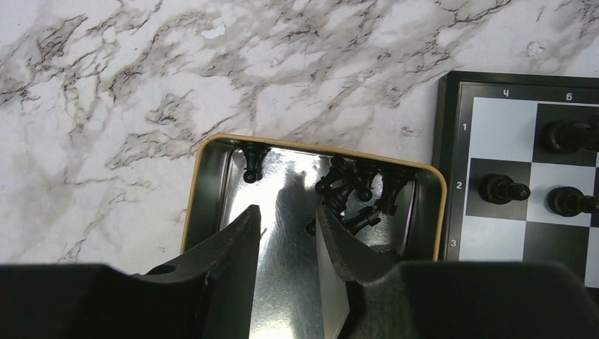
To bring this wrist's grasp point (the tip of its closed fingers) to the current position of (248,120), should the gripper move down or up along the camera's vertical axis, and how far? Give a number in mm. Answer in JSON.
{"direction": "up", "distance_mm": 52}

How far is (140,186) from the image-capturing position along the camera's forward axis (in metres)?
0.20

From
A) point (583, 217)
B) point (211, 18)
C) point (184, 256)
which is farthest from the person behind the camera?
point (211, 18)

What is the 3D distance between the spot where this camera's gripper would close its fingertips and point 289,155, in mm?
48

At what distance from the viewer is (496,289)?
33 mm

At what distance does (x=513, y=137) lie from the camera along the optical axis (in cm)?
16.2

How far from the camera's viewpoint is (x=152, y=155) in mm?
198

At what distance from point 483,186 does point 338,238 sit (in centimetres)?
10.6

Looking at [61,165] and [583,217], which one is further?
[61,165]

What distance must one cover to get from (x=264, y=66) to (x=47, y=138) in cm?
15.5

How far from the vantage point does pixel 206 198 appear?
0.531ft

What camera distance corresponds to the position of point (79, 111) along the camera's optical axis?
0.20 metres

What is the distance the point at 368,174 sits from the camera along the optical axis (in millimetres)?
170

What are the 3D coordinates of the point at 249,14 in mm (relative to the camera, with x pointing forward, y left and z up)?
(192, 33, 100)

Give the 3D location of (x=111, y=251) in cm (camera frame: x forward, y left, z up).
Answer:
(20.1, 12.6, -5.2)

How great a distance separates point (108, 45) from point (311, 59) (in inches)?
5.31

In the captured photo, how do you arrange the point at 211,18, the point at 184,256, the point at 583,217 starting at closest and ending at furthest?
the point at 184,256
the point at 583,217
the point at 211,18

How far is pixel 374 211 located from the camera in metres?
0.18

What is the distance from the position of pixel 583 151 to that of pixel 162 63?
9.78 inches

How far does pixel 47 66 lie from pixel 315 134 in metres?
0.19

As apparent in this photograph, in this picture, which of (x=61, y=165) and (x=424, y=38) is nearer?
(x=424, y=38)

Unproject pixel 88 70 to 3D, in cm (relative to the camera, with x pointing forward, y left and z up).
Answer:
(20.1, 14.2, 6.8)

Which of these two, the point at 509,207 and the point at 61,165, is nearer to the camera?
the point at 509,207

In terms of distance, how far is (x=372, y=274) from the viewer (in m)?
0.07

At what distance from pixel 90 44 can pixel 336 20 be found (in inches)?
6.40

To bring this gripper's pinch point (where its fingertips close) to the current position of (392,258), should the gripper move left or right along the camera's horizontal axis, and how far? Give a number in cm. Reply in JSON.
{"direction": "right", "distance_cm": 5.9}

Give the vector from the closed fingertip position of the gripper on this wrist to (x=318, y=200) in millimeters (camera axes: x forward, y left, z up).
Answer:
(38, -17, 2)
